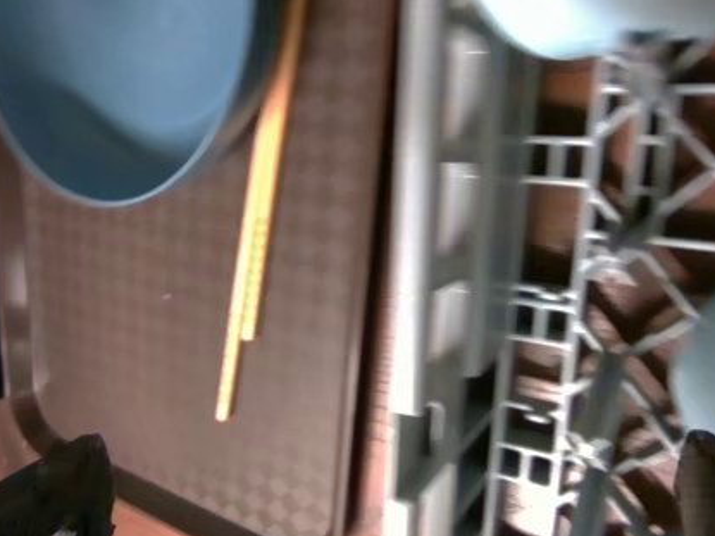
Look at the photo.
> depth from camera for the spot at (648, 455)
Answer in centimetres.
About 21.8 centimetres.
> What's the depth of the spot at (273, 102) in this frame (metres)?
Its depth is about 0.288 metres.
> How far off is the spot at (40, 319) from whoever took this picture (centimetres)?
Approximately 42.7 centimetres.
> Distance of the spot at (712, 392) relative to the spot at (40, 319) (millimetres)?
Looks like 432 millimetres.
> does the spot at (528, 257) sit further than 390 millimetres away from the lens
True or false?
False.
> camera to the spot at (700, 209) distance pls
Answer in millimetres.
198 millimetres or so.
